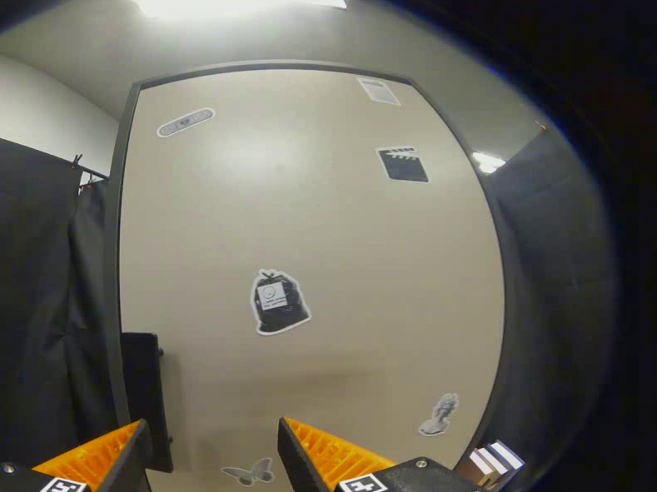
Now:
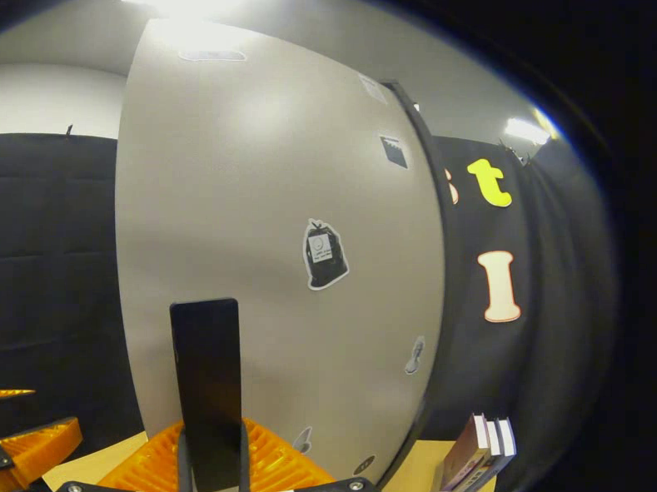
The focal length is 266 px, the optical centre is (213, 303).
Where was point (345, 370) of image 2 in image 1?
[294, 403]
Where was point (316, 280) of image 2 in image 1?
[265, 326]
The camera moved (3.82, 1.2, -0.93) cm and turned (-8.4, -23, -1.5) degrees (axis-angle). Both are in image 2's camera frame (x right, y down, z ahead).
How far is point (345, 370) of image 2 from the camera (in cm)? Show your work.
Same point in image 1: (294, 403)
Lens distortion: too large to triangulate
Depth ≈ 17.5 cm
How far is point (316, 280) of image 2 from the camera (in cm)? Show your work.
Same point in image 1: (265, 326)
Lens distortion: small
Corrected for the turn = (265, 326) rotated by (8.4, 23, 1.5) degrees = (392, 290)
Disparity in x = 392 - 316 = 76 px
Pixels from centre = 392 - 213 = 179 px
Depth = (focal length × move right - pixels from centre × move ahead) / disparity = (266 × 3.82 - 179 × (-0.93)) / 76 = (1016.12 - (-166.47)) / 76 = 1182.59 / 76 = 15.6 cm
